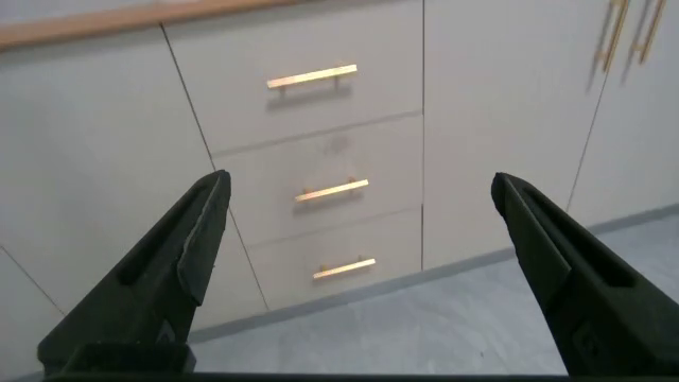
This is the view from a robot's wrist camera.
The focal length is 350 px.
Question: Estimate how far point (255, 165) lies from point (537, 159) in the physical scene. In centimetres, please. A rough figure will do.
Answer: distance from point (537, 159) to point (255, 165) is roughly 68 cm

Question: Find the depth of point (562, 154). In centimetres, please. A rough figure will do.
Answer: From the lens, point (562, 154) is about 87 cm away.

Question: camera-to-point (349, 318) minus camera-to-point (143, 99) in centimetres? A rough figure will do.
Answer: With point (143, 99) set to zero depth, point (349, 318) sits at 38 cm.

